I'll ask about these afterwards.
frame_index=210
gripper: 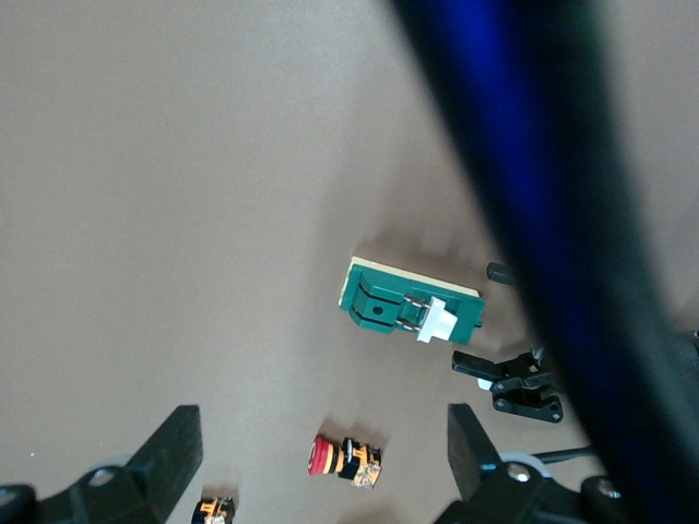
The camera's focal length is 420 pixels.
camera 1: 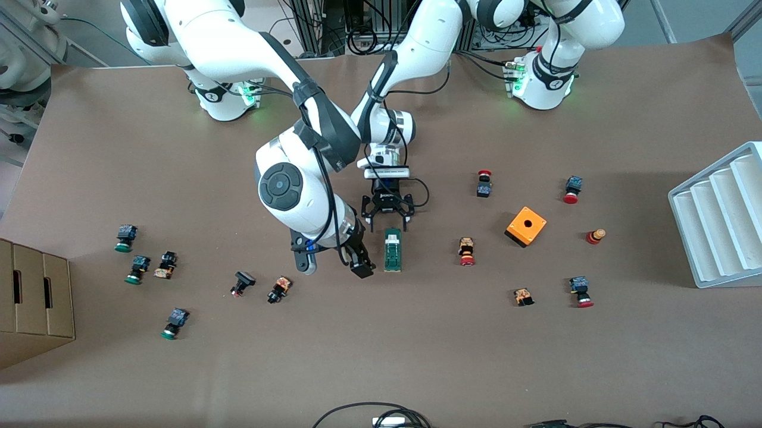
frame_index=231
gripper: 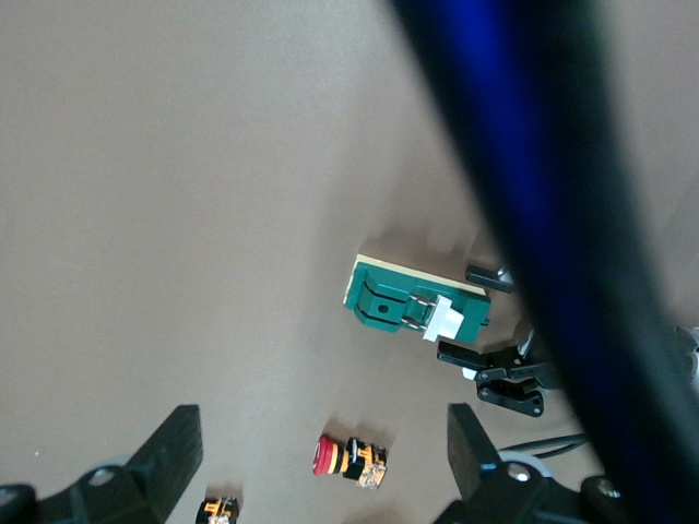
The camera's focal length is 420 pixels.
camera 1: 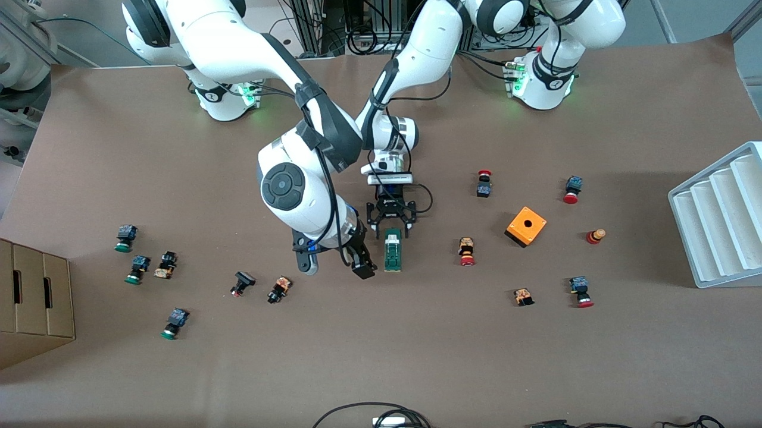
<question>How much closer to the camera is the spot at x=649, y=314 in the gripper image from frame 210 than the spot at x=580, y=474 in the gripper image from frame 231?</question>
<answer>8.8cm</answer>
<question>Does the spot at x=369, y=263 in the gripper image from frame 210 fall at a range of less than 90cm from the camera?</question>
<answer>Yes</answer>
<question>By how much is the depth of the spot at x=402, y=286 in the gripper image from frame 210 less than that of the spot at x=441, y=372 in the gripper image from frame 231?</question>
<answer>6.8cm</answer>
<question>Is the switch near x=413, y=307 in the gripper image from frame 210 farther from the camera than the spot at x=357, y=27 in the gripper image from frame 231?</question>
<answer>Yes</answer>
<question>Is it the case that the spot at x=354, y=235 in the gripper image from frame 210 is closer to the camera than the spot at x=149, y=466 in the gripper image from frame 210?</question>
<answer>No</answer>
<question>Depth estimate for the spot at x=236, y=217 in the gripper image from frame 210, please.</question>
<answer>36.8cm</answer>
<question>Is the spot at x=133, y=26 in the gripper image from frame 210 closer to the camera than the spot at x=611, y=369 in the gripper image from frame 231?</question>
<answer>Yes</answer>
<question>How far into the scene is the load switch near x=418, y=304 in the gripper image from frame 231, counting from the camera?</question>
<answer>35.1cm</answer>
